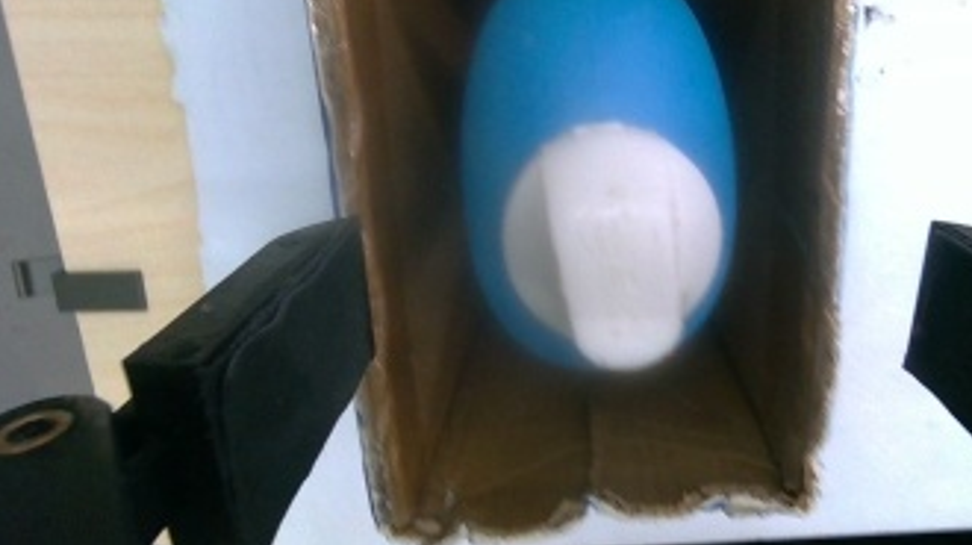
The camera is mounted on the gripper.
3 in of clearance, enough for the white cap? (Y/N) Y
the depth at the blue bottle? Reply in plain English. The range from the camera to the blue bottle is 3.6 in.
